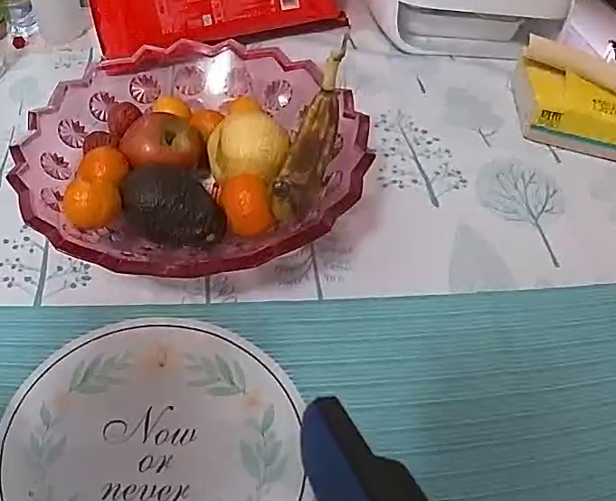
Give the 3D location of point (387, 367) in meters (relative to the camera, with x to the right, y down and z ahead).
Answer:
(0.056, 0.077, 0.368)

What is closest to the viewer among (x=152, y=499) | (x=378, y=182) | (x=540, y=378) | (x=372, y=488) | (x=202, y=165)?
(x=372, y=488)

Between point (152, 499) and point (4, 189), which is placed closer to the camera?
point (152, 499)

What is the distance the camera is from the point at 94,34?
0.635 m

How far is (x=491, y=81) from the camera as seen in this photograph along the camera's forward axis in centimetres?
60.6

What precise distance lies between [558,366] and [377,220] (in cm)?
18.7

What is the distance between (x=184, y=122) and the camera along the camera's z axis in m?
0.431

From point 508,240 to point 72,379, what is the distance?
0.360 meters

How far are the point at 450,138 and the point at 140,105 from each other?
299 mm

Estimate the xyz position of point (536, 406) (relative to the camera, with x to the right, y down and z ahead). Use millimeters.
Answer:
(167, 104, 356)

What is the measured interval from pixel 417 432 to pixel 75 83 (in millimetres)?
396

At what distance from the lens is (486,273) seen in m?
0.426

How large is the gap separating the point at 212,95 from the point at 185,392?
0.281m

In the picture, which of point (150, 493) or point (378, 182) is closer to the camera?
point (150, 493)

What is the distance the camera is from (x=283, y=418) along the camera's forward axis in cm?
33.8

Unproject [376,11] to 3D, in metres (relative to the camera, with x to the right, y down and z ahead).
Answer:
(0.098, -0.286, 0.629)

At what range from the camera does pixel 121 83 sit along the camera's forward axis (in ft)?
1.540

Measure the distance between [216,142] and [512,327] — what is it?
270mm

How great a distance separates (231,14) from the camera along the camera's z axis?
1.880ft

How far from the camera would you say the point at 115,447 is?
312 millimetres

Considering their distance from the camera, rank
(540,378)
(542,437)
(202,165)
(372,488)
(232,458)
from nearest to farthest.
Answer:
1. (372,488)
2. (232,458)
3. (542,437)
4. (540,378)
5. (202,165)

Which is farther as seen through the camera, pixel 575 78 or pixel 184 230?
pixel 575 78

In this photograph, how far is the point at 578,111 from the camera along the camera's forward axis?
502 mm
